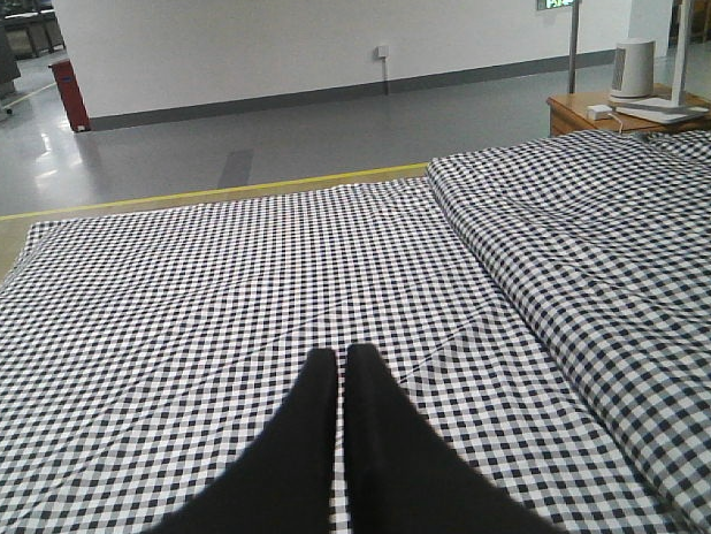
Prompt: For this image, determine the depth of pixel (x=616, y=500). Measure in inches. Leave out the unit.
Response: 24.0

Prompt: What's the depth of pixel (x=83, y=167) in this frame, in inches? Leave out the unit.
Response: 149.3

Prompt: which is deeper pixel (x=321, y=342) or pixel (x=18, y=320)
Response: pixel (x=18, y=320)

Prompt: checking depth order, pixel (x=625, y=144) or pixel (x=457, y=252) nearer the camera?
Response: pixel (x=457, y=252)

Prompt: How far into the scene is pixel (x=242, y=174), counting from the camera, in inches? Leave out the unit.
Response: 128.3

